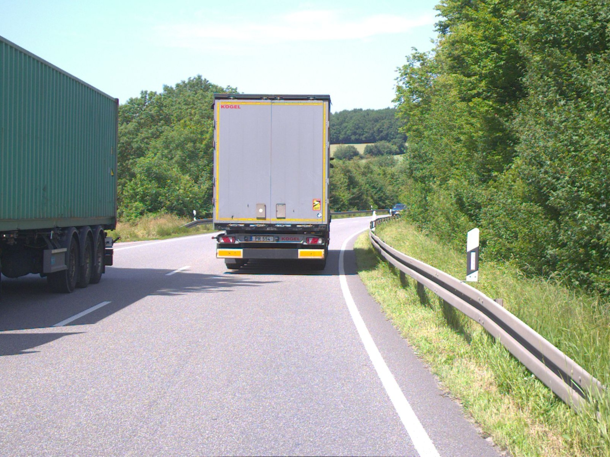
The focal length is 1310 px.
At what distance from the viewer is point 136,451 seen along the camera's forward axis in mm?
8128

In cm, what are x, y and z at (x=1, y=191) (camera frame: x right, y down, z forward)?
(-390, -48, 1674)

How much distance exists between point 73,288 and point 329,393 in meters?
13.3

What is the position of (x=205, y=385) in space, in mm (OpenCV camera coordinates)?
(-853, 1340, 11208)

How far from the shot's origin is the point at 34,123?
1843 cm

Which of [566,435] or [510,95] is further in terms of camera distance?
[510,95]

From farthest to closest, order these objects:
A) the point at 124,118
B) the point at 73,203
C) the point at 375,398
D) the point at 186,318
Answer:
1. the point at 124,118
2. the point at 73,203
3. the point at 186,318
4. the point at 375,398

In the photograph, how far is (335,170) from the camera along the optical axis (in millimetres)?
27708

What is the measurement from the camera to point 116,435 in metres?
8.73

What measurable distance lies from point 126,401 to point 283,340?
4.85 m

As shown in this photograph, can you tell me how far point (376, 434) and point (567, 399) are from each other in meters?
1.31

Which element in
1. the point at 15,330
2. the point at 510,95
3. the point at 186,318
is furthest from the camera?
the point at 510,95

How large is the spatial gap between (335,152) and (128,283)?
5.59 metres

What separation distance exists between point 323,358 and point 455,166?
4013cm

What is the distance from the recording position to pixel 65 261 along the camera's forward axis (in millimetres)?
22981

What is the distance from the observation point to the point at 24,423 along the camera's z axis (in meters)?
9.27

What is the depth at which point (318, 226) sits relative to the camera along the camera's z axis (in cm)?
2771

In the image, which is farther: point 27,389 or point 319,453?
point 27,389

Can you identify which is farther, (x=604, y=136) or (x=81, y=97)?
(x=81, y=97)

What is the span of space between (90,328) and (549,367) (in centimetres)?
791

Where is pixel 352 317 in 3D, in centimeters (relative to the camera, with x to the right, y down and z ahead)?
(66, 122, 1808)

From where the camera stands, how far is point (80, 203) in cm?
2204

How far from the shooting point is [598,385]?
7.56 meters
